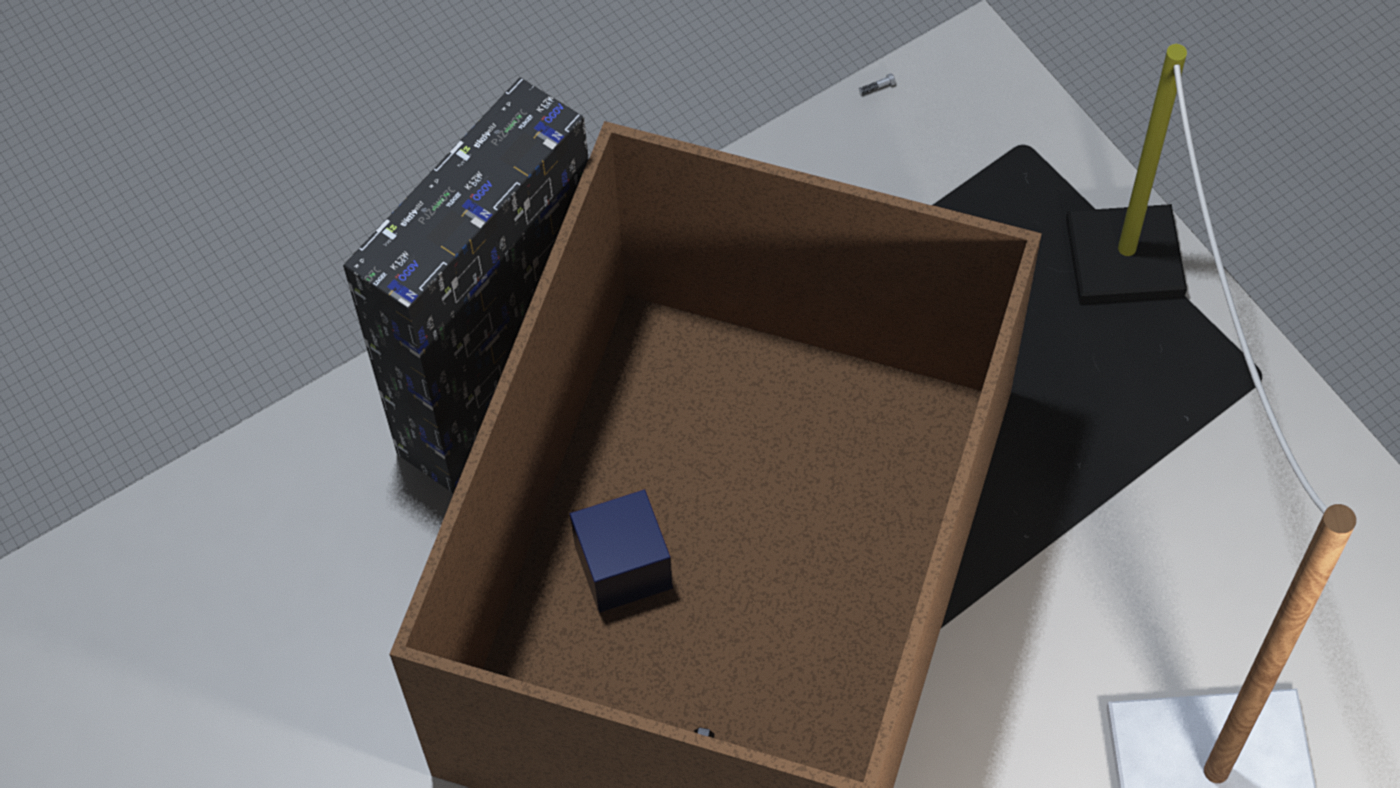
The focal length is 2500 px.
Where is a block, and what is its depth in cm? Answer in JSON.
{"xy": [622, 550], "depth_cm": 170.5}
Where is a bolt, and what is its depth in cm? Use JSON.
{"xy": [878, 84], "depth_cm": 194.1}
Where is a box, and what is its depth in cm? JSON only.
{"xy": [464, 273], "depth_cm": 159.7}
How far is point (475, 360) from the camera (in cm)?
169.1
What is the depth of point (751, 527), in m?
1.77
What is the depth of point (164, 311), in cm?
278.2
